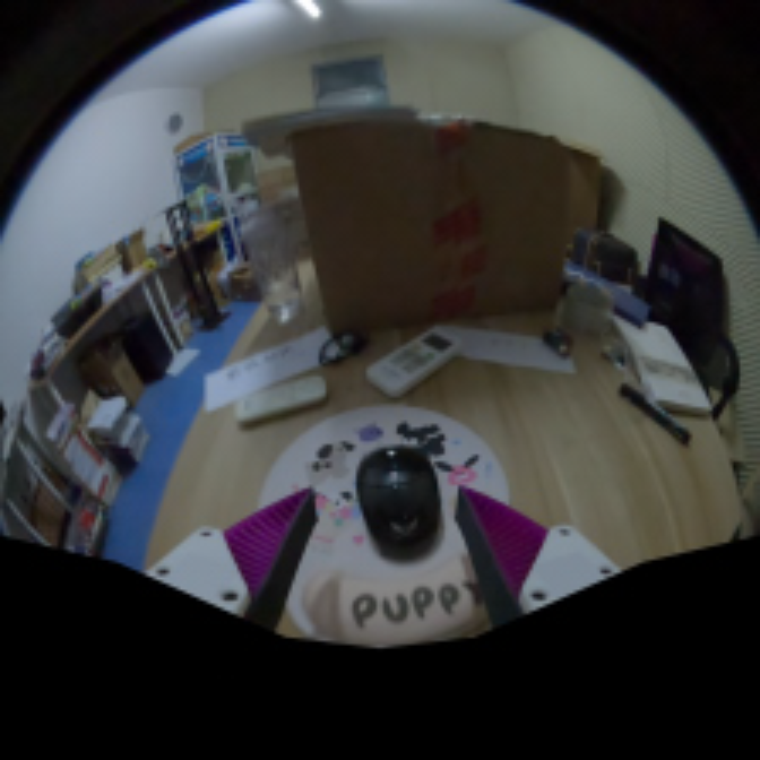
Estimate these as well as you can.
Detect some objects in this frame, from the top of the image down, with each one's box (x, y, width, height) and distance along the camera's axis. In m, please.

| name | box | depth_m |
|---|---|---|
| cardboard box | [292, 119, 305, 213] | 0.349 |
| clear plastic cup | [241, 207, 61, 115] | 0.407 |
| white paper sheet | [444, 326, 133, 47] | 0.409 |
| white remote control | [366, 329, 95, 68] | 0.376 |
| white paper sheet | [204, 329, 125, 82] | 0.403 |
| white remote control | [238, 377, 88, 47] | 0.353 |
| round mouse pad | [258, 404, 251, 237] | 0.286 |
| black computer mouse | [356, 448, 85, 112] | 0.206 |

